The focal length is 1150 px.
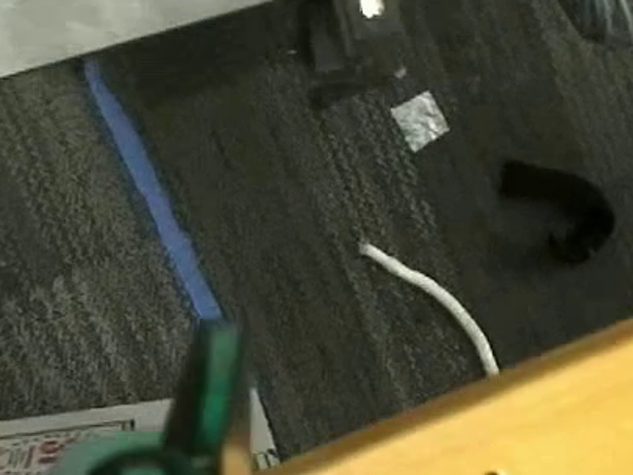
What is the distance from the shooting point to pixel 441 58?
3.920 feet

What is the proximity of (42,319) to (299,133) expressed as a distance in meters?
0.32

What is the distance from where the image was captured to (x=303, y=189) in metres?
1.19

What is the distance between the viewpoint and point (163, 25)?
0.43 meters

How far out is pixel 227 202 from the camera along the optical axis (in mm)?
1181

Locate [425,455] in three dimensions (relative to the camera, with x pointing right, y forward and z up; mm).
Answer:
(33, 342, -65)

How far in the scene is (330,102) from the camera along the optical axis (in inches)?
46.61

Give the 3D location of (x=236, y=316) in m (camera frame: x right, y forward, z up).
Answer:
(-0.082, 1.194, -0.082)

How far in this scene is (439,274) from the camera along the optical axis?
3.987 ft

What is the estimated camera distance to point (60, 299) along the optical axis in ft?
3.84

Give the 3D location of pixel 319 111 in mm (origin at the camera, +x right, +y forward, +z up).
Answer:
(4, 1184, 131)

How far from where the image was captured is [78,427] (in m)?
1.11

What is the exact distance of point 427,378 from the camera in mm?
1222

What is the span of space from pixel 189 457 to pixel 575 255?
1135 mm
